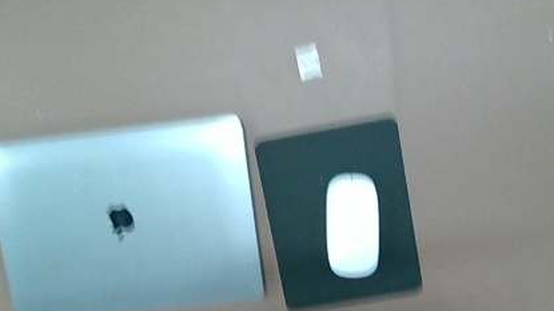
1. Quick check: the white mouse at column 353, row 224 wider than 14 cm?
no
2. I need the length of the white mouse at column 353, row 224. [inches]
5 in
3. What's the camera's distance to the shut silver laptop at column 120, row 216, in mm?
593 mm
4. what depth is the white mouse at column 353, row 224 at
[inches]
23 in
